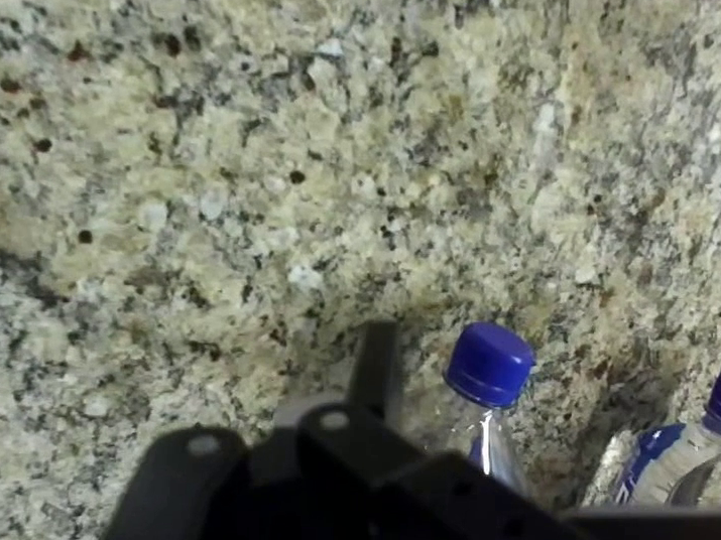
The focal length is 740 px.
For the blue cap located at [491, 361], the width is 3.0 centimeters.
